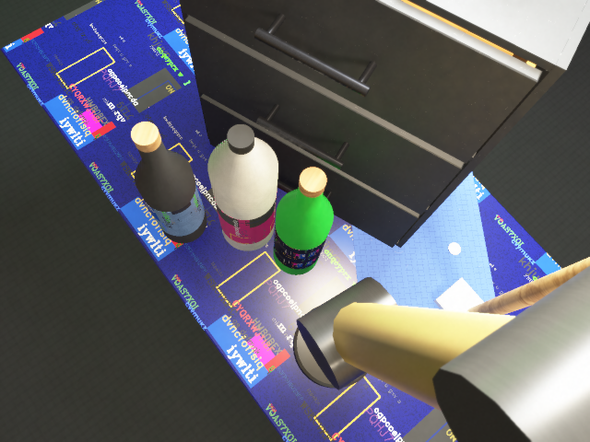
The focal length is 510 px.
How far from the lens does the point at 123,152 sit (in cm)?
88.1

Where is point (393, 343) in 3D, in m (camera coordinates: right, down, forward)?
(0.077, 0.096, 0.397)

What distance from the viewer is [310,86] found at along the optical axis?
57.3 cm

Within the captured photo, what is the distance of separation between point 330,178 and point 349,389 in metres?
0.32

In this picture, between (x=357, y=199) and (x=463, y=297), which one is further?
(x=463, y=297)

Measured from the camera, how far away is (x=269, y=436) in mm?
1544

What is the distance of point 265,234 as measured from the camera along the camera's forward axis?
0.79 m

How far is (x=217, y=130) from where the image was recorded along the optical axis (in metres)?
0.82

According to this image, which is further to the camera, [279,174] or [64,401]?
[64,401]

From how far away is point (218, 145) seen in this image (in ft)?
2.05

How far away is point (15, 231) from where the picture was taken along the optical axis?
1705 millimetres

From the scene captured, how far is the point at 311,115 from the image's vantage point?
62.3 cm

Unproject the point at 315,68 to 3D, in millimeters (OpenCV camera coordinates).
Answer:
(20, -143, 476)

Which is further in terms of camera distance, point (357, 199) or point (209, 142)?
point (209, 142)

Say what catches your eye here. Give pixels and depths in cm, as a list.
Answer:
- bottle (168, 186): 64.1 cm

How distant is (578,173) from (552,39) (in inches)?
68.58

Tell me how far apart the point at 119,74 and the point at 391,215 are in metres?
0.57

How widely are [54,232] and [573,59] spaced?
2.12m
